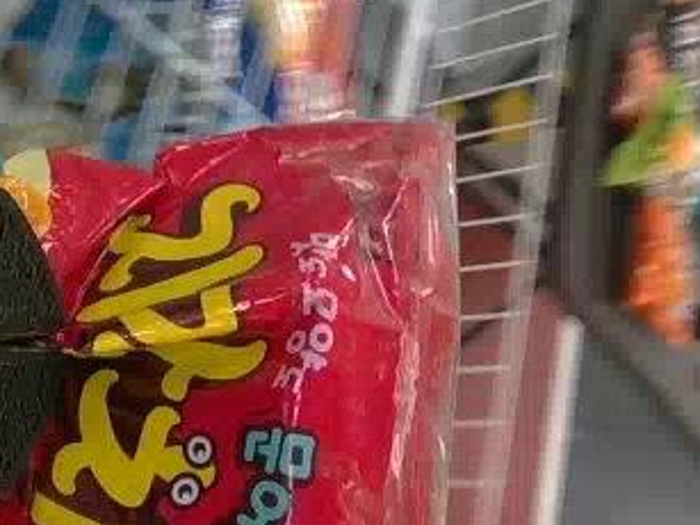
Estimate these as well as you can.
Question: Please tell me the depth of the point at (340,284) as seen from the camera. Measure in feet. Use a full sentence.
Answer: The z-distance from the camera to the point at (340,284) is 0.5 feet.

Question: Of the point at (64,494) and the point at (673,23), is the latter farther from the camera? Answer yes or no.
Answer: yes

Question: Estimate the distance that separates the point at (612,174) and the point at (694,352). Measure in feet. Reply in plain English.
Answer: Straight-line distance, the point at (612,174) to the point at (694,352): 1.4 feet.

Question: How far is it from the point at (657,238) over to the point at (673,23), in feet? Use a full sentence.
Answer: The segment joining the point at (657,238) and the point at (673,23) has a length of 1.2 feet.

